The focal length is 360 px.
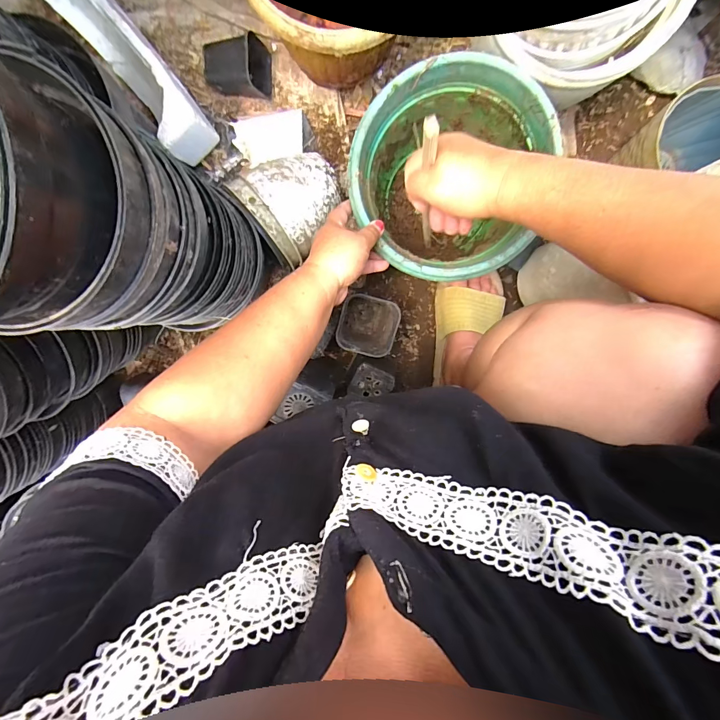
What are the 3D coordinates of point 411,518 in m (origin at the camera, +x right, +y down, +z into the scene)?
(0.026, 0.080, 0.182)

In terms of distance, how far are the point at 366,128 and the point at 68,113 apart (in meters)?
0.286

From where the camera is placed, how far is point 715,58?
1.791 feet

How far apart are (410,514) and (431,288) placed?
0.488 m

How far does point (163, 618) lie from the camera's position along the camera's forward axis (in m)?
0.143

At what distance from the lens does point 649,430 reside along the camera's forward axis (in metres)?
0.196

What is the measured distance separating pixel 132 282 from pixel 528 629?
0.311 m

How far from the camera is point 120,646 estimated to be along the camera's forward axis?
0.135 metres

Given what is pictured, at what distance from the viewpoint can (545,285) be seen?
1.662 feet

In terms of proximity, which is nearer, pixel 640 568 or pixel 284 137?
pixel 640 568

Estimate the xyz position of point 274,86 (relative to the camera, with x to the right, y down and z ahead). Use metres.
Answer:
(-0.134, -0.426, 0.563)

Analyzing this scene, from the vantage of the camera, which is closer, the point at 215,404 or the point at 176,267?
the point at 215,404

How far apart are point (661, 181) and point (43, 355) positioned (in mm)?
568

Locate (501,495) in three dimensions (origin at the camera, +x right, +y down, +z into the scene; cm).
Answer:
(6.7, 6.5, 17.2)

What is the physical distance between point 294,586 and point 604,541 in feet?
0.444

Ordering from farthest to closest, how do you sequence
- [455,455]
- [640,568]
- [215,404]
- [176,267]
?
[176,267]
[215,404]
[455,455]
[640,568]

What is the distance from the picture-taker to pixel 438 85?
42.5 cm

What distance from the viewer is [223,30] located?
55.0cm

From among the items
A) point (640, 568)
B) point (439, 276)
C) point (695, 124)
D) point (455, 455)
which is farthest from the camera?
point (695, 124)

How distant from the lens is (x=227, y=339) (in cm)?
30.6

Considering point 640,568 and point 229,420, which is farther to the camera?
point 229,420

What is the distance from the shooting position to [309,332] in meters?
0.354

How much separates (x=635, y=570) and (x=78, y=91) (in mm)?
379
